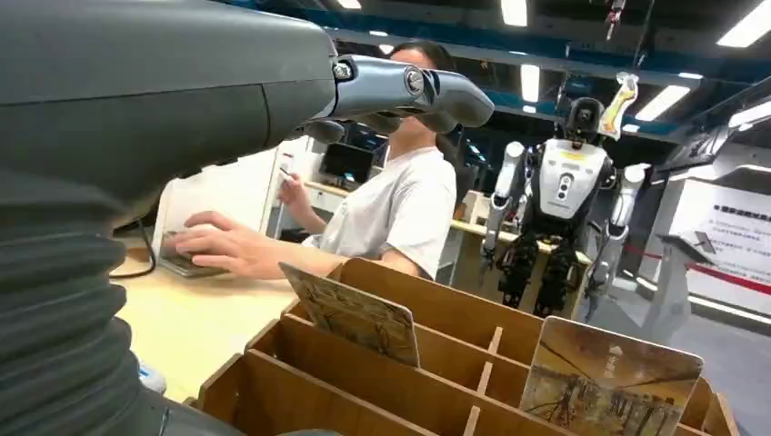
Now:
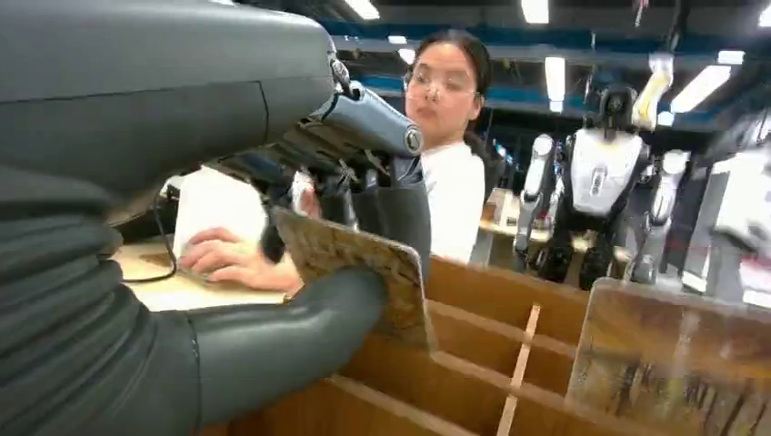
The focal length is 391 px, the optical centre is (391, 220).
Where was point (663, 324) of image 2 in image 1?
[595, 354]
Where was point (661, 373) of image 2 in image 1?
[592, 391]
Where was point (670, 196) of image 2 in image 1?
[629, 204]
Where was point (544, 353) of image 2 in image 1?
[505, 365]
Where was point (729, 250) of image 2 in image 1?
[678, 257]
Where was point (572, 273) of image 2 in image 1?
[536, 275]
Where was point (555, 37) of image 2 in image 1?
[532, 44]
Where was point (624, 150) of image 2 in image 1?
[589, 161]
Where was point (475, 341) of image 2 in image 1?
[448, 356]
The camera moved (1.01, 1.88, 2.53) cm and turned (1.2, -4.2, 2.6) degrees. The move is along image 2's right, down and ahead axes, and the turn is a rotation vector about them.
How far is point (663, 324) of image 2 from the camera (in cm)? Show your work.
Same point in image 1: (595, 354)
Lens distortion: small
With the camera's turn undone = (595, 354) rotated by (-1.2, 4.2, -2.6) degrees = (641, 359)
Parallax in y = 359 − 324 = 35 px
Pixels from centre = 359 − 220 = 139 px
Depth = (focal length × move down − pixels from centre × move ahead) / parallax = (391 × 1.88 − 139 × 2.53) / 35 = (735.08 − 351.67) / 35 = 383.41 / 35 = 11.0 cm
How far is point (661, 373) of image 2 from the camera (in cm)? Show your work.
Same point in image 1: (592, 391)
Lens distortion: small
With the camera's turn undone = (592, 391) rotated by (-1.2, 4.2, -2.6) degrees = (640, 398)
Parallax in y = 398 − 373 = 25 px
Pixels from centre = 398 − 220 = 178 px
Depth = (focal length × move down − pixels from centre × move ahead) / parallax = (391 × 1.88 − 178 × 2.53) / 25 = (735.08 − 450.34) / 25 = 284.74 / 25 = 11.4 cm
